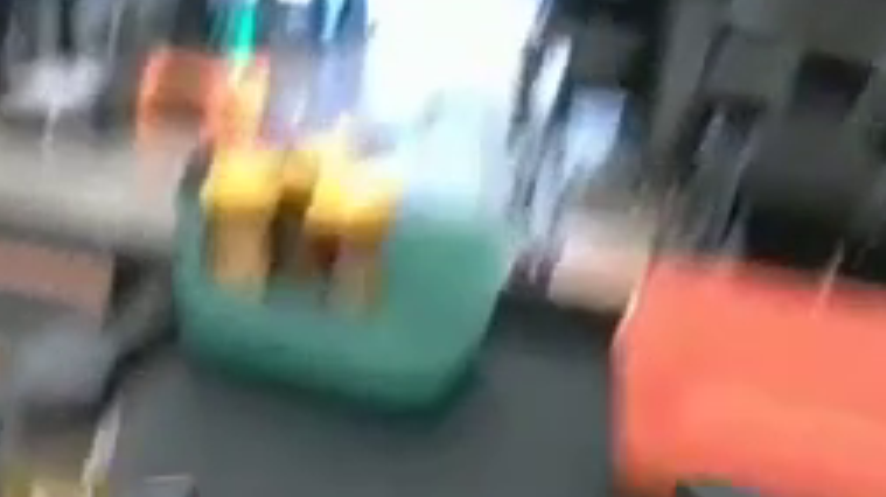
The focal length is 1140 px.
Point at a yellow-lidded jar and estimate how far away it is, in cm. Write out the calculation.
Location: (246, 173)
Endpoints: (239, 152), (239, 288)
Apparent size = 288 - 152 = 136 px
Actual size: about 8.7 cm
Distance = focal length * actual size / apparent size = 1140 * 8.7 / 136 = 72.9 cm
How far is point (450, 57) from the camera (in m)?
4.47
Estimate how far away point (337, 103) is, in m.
4.18
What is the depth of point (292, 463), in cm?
61.3
